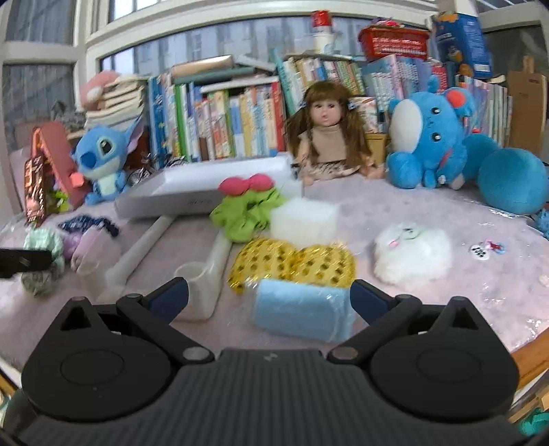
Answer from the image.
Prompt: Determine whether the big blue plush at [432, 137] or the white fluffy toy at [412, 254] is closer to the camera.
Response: The white fluffy toy is in front.

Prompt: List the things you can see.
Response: Doll, blue plush toys, books, white tray, small colourful objects, black gripper

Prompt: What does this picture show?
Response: A black gripper is in front of a light tabletop scattered with small objects, with a doll, blue plush toys and rows of books behind them.

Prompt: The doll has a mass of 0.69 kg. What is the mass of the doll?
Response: The doll has a mass of 0.69 kg.

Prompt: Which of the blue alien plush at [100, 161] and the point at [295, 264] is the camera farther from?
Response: Probably the blue alien plush.

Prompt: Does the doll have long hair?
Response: Yes, the doll has long hair.

